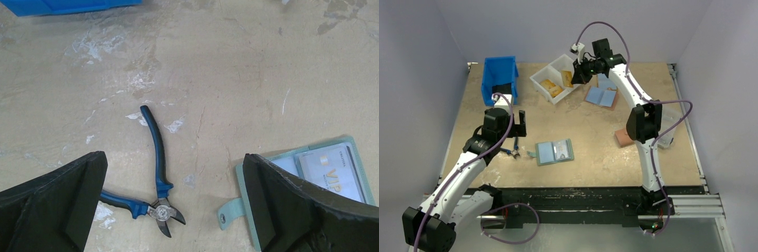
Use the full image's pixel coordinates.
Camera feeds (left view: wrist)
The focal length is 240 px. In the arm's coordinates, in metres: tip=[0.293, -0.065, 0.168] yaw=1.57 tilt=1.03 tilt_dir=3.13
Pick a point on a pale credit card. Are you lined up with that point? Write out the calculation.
Pale credit card: pixel (331, 170)
Where the gripper would land if lowered straight down: (177, 161)
Error right in the picture ≈ 0.186 m
Error up in the picture ≈ -0.010 m
Picture right, in the arm's axes = (cos(yaw), sin(yaw)) = (cos(1.57), sin(1.57)) = (0.001, 1.000)
Picture up, in the arm's axes = (-sin(yaw), cos(yaw)) = (-1.000, 0.001)
Move = error right × picture right + error up × picture up = 0.186 × (0.001, 1.000) + (-0.010) × (-1.000, 0.001) = (0.010, 0.186) m
Target = tip + move = (0.293, -0.065) + (0.010, 0.186) = (0.303, 0.121) m
Length of the move = √(0.010² + 0.186²) = 0.186 m
Lined up (within 0.02 m)? 0.186 ≥ 0.02, so no
